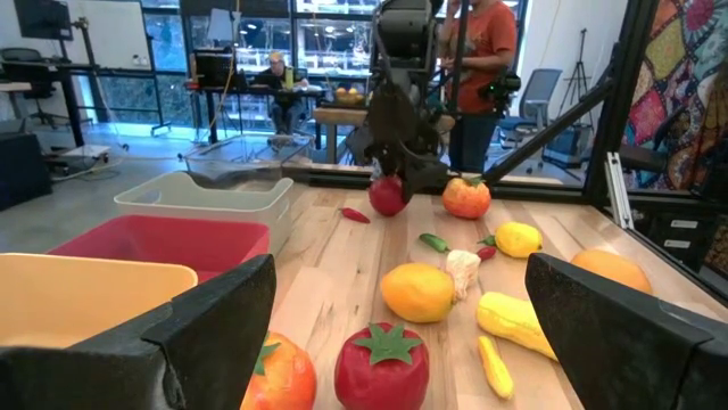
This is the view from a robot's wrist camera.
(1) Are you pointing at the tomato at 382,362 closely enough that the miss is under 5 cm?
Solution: nope
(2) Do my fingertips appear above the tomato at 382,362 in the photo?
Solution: Yep.
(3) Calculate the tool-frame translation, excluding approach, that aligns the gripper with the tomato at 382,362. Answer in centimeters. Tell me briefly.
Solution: Shift 0.1 cm to the left and 11.9 cm down.
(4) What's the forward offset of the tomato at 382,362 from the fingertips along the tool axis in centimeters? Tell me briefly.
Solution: It's 9.3 cm.
